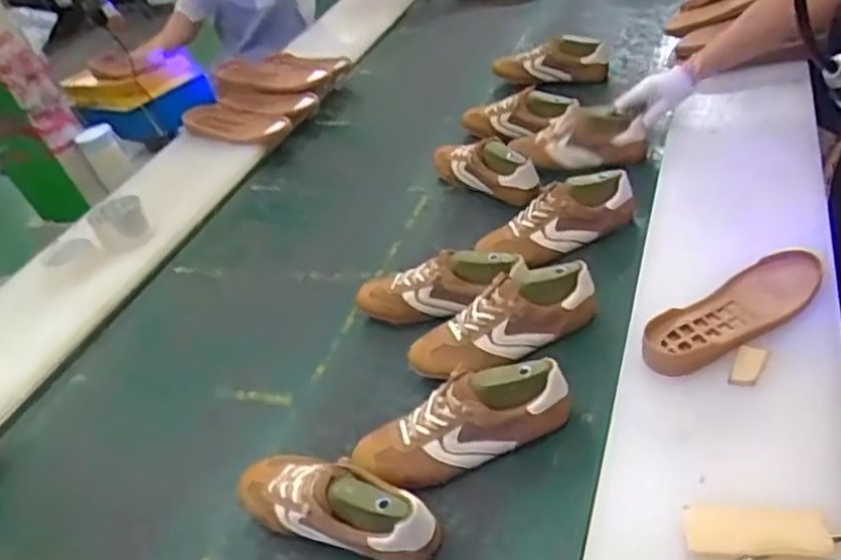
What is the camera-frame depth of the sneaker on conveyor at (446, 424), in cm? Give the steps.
Opposite edges: (360, 467), (562, 372)
Actual span across the line of sight ≈ 25.7 cm
Span in the image = √((562 - 360)² + (467 - 372)²) = 223 px
Focal length ≈ 700 px
Distance from the camera = focal length · actual span / span in the image = 700 · 25.7 / 223 = 80.7 cm
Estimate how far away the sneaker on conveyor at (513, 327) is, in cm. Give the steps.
Opposite edges: (410, 367), (591, 273)
Actual span across the line of sight ≈ 27.0 cm
Span in the image = √((591 - 410)² + (367 - 273)²) = 204 px
Distance from the camera = focal length · actual span / span in the image = 700 · 27.0 / 204 = 92.6 cm
